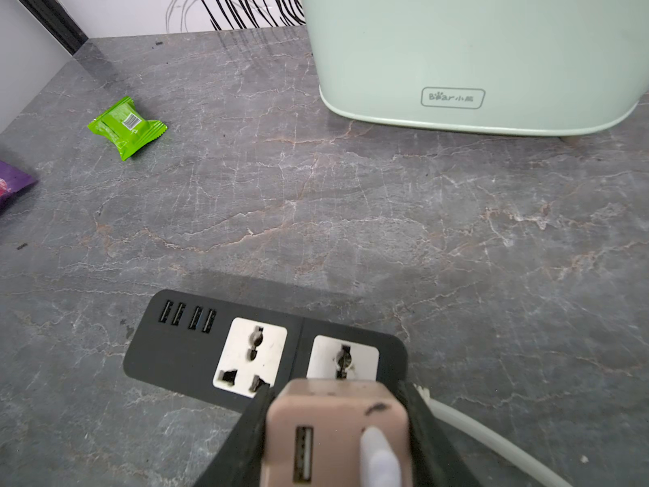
* **distance from camera to the point at (611, 234):** 6.3 inches
* **farther one between the point at (384, 45) and the point at (350, 440):** The point at (384, 45)
* **estimated depth of the point at (231, 334):** 6.1 inches
* **the point at (609, 386) observed depth:** 5.2 inches
* **distance camera to the point at (80, 298):** 9.0 inches
* **the point at (419, 240) depth (from camera):** 7.3 inches
* **direct distance the point at (609, 386)–the point at (384, 45):** 8.4 inches
